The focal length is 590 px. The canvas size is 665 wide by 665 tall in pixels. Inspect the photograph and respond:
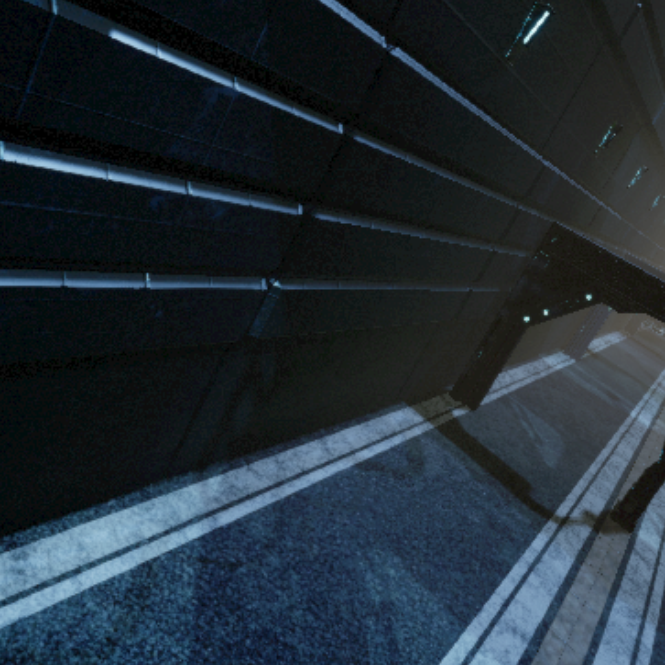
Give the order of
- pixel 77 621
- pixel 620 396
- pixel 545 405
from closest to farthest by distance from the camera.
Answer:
pixel 77 621 → pixel 545 405 → pixel 620 396

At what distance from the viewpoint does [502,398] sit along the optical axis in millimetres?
16320

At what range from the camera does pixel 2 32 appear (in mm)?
3211

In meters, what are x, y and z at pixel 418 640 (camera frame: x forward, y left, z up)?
(7.61, -1.08, -3.65)

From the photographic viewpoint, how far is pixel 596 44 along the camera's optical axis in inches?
375

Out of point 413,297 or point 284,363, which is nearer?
point 284,363

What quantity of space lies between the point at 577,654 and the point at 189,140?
8.59m

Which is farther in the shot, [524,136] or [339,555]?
[524,136]

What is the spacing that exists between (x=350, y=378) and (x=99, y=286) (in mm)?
5925

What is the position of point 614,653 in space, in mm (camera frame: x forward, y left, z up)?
(9121, -4211, -4658)

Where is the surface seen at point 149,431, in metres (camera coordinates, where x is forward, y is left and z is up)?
(6.95, 2.02, -1.05)

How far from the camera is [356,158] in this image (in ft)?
20.4

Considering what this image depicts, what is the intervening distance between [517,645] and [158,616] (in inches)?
191

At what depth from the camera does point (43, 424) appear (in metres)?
5.69

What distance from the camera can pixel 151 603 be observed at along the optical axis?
642 centimetres

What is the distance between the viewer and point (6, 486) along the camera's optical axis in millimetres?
5858

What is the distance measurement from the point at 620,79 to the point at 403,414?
8.44 meters

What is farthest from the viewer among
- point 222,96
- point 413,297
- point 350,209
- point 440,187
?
point 413,297

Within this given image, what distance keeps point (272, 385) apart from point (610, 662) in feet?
20.7

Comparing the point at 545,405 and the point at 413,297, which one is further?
the point at 545,405

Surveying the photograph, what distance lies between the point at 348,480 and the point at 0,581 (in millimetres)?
5026

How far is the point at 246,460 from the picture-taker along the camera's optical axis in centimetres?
899

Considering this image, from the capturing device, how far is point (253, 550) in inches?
300
